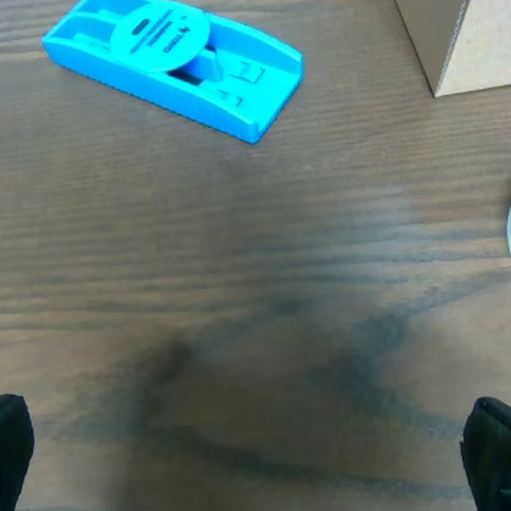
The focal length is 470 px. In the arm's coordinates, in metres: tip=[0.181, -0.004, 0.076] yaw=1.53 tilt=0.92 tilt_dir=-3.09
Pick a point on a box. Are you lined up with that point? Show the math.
Box: pixel (493, 42)
Spot straight below the gripper: (268, 452)
Gap right in the image: about 0.108 m
Gap up in the image: about 0.172 m
Image right, in the arm's axes = (cos(yaw), sin(yaw)) = (cos(1.53), sin(1.53)) = (0.041, 0.999)
Image up, in the arm's axes = (-sin(yaw), cos(yaw)) = (-0.999, 0.041)
Move = gap right * image right + gap up * image up = 0.108 * (0.041, 0.999) + 0.172 * (-0.999, 0.041) = (-0.167, 0.115) m
Goal = tip + move = (0.181, -0.004) + (-0.167, 0.115) = (0.014, 0.111) m
Distance to move = sqrt((-0.167)^2 + 0.115^2) = 0.203 m
Lined up (within 0.02 m)? 0.203 >= 0.02, so no
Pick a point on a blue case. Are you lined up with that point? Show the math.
Blue case: pixel (161, 49)
Spot straight below the gripper: (268, 452)
Gap right in the image: about -0.049 m
Gap up in the image: about 0.188 m
Image right, in the arm's axes = (cos(yaw), sin(yaw)) = (cos(1.53), sin(1.53)) = (0.041, 0.999)
Image up, in the arm's axes = (-sin(yaw), cos(yaw)) = (-0.999, 0.041)
Move = gap right * image right + gap up * image up = -0.049 * (0.041, 0.999) + 0.188 * (-0.999, 0.041) = (-0.190, -0.041) m
Goal = tip + move = (0.181, -0.004) + (-0.190, -0.041) = (-0.009, -0.045) m
Distance to move = sqrt((-0.190)^2 + (-0.041)^2) = 0.194 m
Lined up (within 0.02 m)? 0.194 >= 0.02, so no
